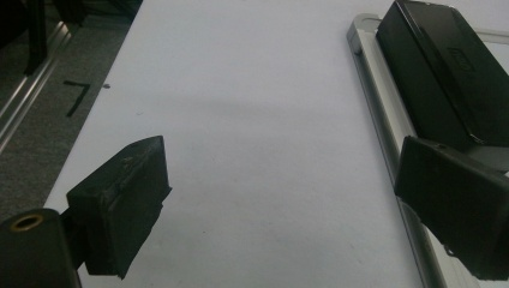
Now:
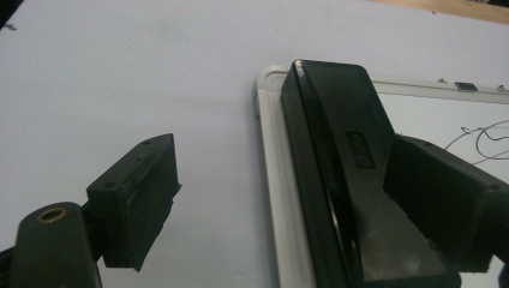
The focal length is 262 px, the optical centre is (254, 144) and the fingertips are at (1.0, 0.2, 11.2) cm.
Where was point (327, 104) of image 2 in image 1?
[428, 29]
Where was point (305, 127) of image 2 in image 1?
[412, 45]
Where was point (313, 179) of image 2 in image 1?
[424, 80]
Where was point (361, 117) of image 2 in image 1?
[458, 39]
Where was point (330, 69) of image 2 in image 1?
[427, 7]
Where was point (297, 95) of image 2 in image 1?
[401, 22]
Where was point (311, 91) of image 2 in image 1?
[413, 20]
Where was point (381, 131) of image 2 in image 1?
[476, 49]
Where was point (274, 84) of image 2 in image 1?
[368, 27]
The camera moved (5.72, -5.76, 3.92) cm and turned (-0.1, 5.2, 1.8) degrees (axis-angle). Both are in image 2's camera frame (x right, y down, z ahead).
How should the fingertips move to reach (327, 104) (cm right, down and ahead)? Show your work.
Same point in image 1: (428, 29)
Lens distortion: small
Without the rotation = (428, 29) rotated by (0.1, -5.2, -1.8) degrees = (392, 30)
Disparity in y = 30 - 104 = -74 px
Pixels from centre = 30 - 144 = -114 px
Depth = (focal length * move down - pixels from centre * move ahead) / disparity = (262 * (-5.76) - (-114) * 3.92) / (-74) = (-1509.12 - (-446.88)) / (-74) = -1062.24 / (-74) = 14.4 cm
Right of the camera = (x - centre x) * depth / focal length = (327 - 254) * 14.4 / 262 = 4.0 cm
Down from the camera = (y - centre y) * depth / focal length = (104 - 144) * 14.4 / 262 = -2.2 cm
From the fingertips = (right, down, depth) - fingertips = (4.0, -2.2, 14.4) - (1.0, 0.2, 11.2) = (3.0, -2.4, 3.2) cm
Between the fingers? no
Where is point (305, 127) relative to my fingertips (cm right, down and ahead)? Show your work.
Same point in image 1: (412, 45)
Lens distortion: small
Without the rotation = (412, 45) rotated by (0.1, -5.2, -1.8) degrees = (378, 45)
Disparity in y = 45 - 127 = -82 px
Pixels from centre = 45 - 144 = -99 px
Depth = (focal length * move down - pixels from centre * move ahead) / disparity = (262 * (-5.76) - (-99) * 3.92) / (-82) = (-1509.12 - (-388.08)) / (-82) = -1121.04 / (-82) = 13.7 cm
Right of the camera = (x - centre x) * depth / focal length = (305 - 254) * 13.7 / 262 = 2.7 cm
Down from the camera = (y - centre y) * depth / focal length = (127 - 144) * 13.7 / 262 = -0.9 cm
From the fingertips = (right, down, depth) - fingertips = (2.7, -0.9, 13.7) - (1.0, 0.2, 11.2) = (1.7, -1.1, 2.5) cm
Between the fingers? no
